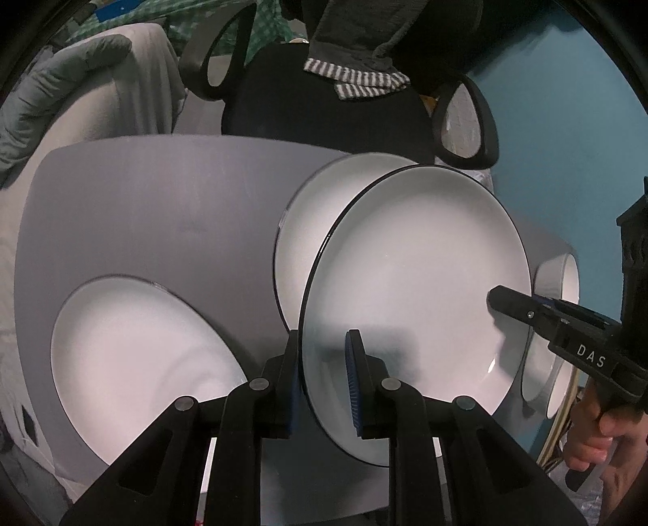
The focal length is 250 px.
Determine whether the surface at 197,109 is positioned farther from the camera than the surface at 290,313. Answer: yep
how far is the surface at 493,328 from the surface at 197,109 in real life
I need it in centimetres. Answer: 116.9 centimeters
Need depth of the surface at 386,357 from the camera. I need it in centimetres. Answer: 13.1 centimeters
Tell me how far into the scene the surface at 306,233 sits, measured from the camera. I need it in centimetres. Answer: 15.2 centimeters
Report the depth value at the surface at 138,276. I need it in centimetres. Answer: 14.5 centimeters
